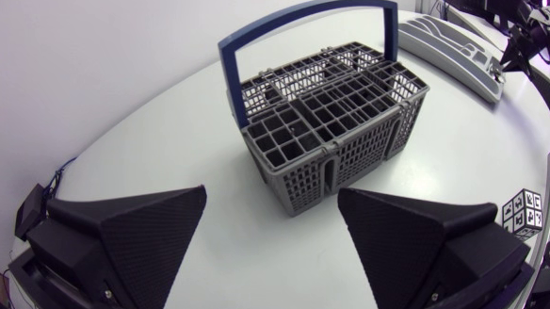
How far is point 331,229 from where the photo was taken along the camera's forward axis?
25.1cm

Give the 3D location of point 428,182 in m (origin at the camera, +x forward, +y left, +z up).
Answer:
(0.252, -0.222, -0.045)

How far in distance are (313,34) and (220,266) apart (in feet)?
2.10

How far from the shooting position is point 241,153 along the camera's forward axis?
1.147 feet

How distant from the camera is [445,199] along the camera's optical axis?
229 millimetres

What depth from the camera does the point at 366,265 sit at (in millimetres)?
78

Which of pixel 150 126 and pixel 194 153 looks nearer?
pixel 194 153

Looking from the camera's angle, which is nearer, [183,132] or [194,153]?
[194,153]

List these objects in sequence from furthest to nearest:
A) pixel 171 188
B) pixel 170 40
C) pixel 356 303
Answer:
pixel 170 40, pixel 171 188, pixel 356 303

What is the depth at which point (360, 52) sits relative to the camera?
0.868 feet

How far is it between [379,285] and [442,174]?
0.924ft

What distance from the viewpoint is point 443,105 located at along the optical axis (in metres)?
0.33

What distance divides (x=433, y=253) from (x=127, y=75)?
0.65 meters

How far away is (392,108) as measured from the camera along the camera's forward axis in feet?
0.64

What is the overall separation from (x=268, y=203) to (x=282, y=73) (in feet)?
0.57

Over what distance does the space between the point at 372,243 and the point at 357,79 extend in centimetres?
20.4

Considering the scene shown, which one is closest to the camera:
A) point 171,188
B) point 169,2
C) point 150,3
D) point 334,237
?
point 334,237

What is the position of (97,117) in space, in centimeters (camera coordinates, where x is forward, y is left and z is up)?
(46.0, 52.1, 9.7)

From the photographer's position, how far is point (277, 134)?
0.20 m

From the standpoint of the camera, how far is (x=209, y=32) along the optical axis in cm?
51.8

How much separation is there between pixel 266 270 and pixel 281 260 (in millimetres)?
23

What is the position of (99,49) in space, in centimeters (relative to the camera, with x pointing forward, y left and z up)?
(35.6, 45.1, 25.7)

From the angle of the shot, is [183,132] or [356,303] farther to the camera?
[183,132]
